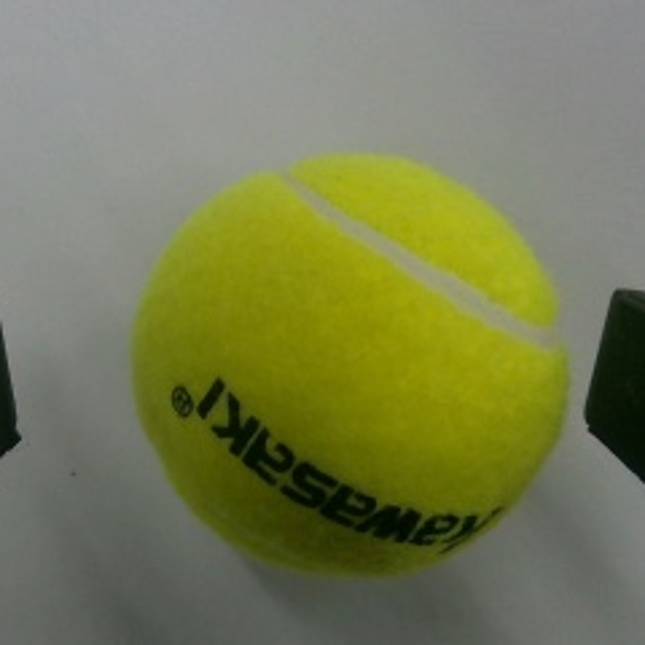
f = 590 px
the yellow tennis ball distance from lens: 7 cm
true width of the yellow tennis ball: 6 cm
